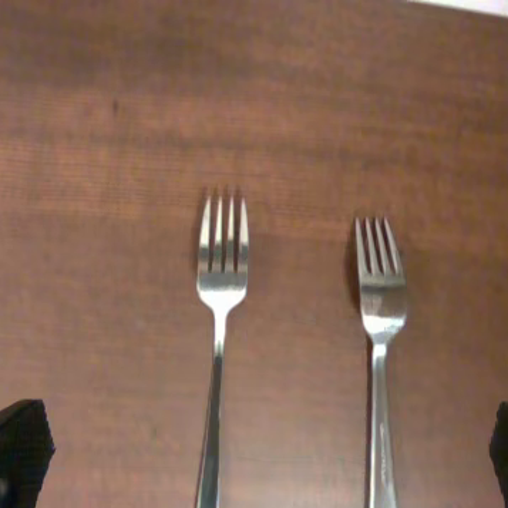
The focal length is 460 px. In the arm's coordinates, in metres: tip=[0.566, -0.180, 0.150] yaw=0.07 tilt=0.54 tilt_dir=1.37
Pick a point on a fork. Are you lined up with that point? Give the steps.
Fork: at (382, 279)
Spot straight below the gripper: (223, 345)
Offset right in the picture ≈ 0.086 m
Offset up in the picture ≈ 0.035 m
Picture right, in the arm's axes = (cos(yaw), sin(yaw)) = (cos(0.07), sin(0.07)) = (0.998, 0.070)
Picture up, in the arm's axes = (-sin(yaw), cos(yaw)) = (-0.070, 0.998)
Move = offset right × picture right + offset up × picture up = 0.086 × (0.998, 0.070) + 0.035 × (-0.070, 0.998) = (0.083, 0.041) m
Target = tip + move = (0.566, -0.180) + (0.083, 0.041) = (0.649, -0.139) m
Distance to move = √(0.083² + 0.041²) = 0.093 m
Lined up (within 0.02 m)? 0.093 ≥ 0.02, so no
